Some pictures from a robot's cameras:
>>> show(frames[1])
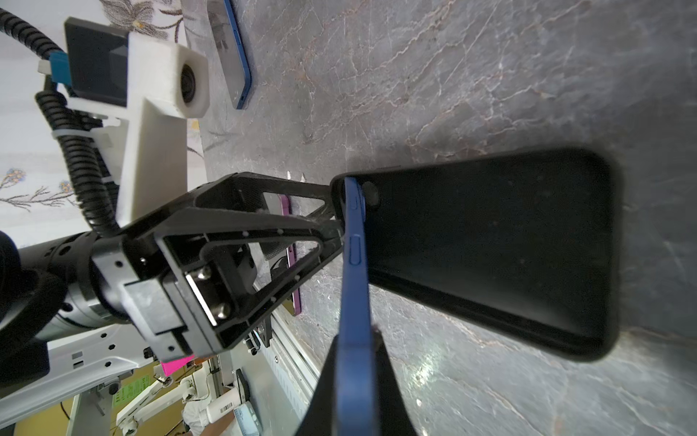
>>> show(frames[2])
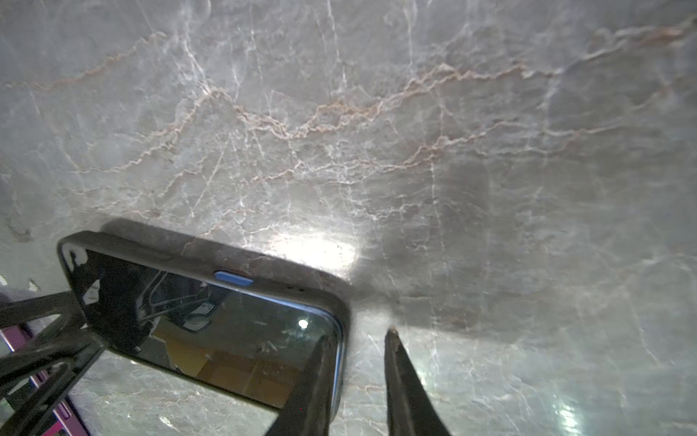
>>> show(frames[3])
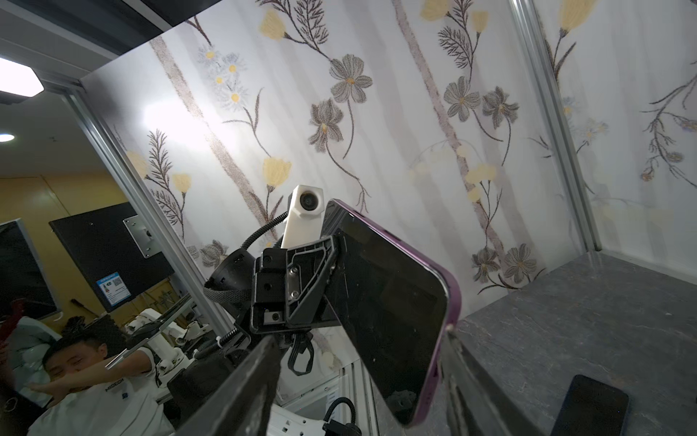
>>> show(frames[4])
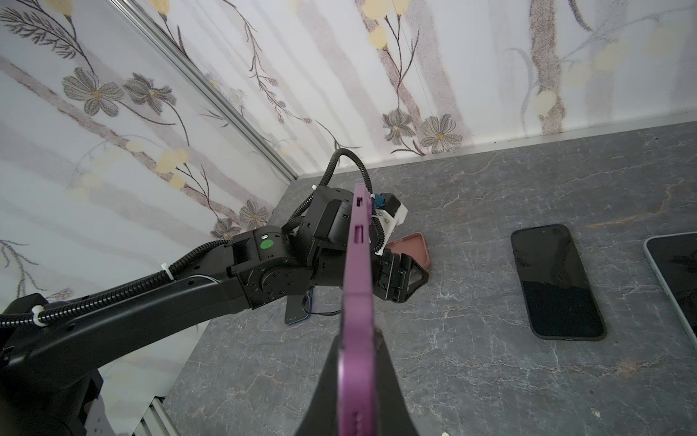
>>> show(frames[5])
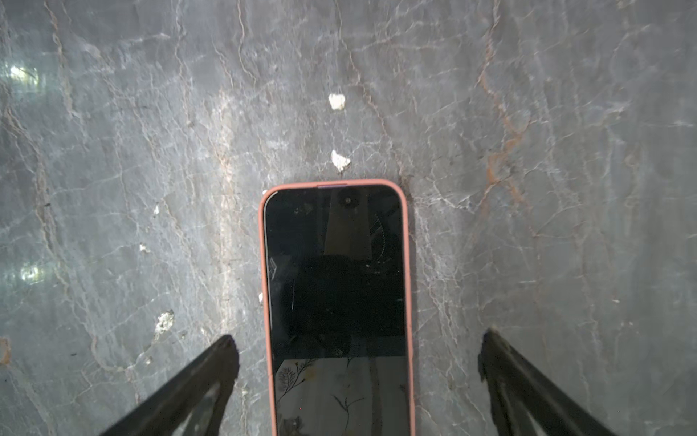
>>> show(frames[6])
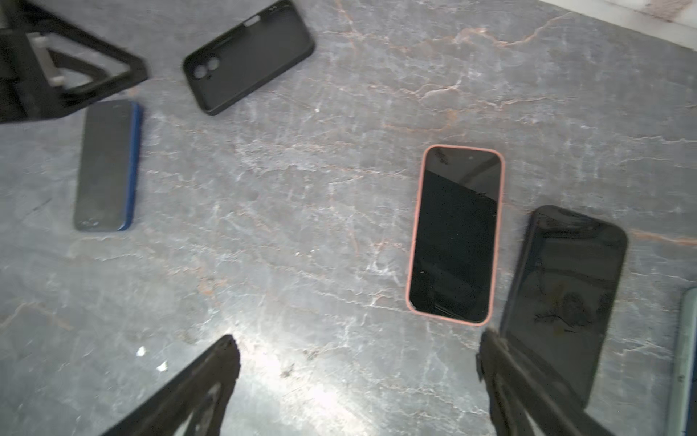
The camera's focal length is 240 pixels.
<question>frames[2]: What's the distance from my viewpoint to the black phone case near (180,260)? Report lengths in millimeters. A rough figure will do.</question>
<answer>118 mm</answer>
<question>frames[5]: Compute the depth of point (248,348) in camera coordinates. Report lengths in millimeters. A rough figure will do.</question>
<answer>134 mm</answer>
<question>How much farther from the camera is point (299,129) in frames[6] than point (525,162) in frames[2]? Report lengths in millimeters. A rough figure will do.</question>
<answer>194 mm</answer>
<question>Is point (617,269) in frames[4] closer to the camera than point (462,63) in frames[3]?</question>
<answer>yes</answer>
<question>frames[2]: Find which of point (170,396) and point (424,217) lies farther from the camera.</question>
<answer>point (170,396)</answer>
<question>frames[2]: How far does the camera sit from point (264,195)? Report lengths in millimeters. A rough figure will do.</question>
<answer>100 mm</answer>
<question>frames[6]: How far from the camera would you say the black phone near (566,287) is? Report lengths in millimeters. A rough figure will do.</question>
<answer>209 mm</answer>
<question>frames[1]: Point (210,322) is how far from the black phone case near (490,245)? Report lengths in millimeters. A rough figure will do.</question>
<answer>134 mm</answer>
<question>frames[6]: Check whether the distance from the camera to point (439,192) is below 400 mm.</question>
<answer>yes</answer>
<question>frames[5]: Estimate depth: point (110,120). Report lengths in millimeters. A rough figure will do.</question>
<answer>126 mm</answer>
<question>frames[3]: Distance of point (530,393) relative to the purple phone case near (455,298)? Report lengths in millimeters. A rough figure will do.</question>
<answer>543 mm</answer>
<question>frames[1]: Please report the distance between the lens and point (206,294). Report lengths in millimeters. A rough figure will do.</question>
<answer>114 mm</answer>
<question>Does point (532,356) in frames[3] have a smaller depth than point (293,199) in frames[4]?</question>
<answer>yes</answer>
